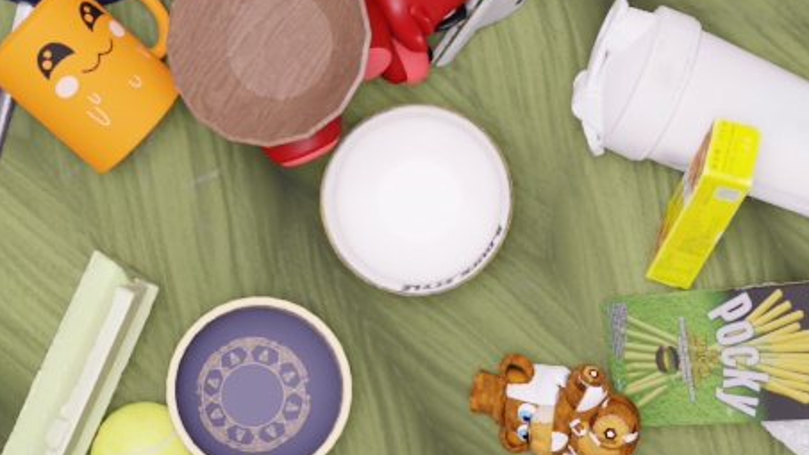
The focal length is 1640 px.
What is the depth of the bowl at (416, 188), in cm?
102.3
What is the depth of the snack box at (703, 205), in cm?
97.8
